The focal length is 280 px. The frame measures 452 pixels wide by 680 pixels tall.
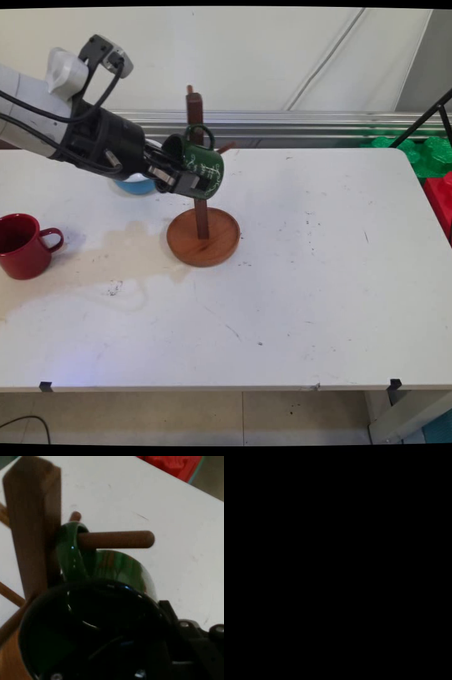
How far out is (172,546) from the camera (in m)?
0.556

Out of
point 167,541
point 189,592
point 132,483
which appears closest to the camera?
point 189,592

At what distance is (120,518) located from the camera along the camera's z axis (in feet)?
1.862

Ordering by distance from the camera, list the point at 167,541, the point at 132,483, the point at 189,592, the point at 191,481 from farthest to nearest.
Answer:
the point at 191,481 → the point at 132,483 → the point at 167,541 → the point at 189,592

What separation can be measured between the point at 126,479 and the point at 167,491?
9.7 centimetres

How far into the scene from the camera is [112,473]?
2.093ft

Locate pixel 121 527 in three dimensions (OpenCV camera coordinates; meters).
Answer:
(0.020, -0.081, 0.556)

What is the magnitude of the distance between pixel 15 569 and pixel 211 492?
55.72 inches

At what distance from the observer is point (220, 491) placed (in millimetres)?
1627

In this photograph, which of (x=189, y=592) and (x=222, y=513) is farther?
(x=222, y=513)

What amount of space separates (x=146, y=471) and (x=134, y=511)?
0.137m

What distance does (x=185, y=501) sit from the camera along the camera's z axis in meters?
0.633

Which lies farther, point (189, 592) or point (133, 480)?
point (133, 480)

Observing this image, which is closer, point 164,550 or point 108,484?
point 164,550

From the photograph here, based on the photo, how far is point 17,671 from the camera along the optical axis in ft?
1.206

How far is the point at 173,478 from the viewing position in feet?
2.195

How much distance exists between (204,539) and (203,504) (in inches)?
4.01

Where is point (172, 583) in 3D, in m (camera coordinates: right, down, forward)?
(0.107, 0.029, 0.507)

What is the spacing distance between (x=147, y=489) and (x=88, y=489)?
0.443ft

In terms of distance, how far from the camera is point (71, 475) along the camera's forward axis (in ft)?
1.993

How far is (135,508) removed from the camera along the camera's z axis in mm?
592

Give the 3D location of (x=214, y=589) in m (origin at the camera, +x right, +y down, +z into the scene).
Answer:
(0.187, 0.039, 0.519)

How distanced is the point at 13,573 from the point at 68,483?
0.241 m
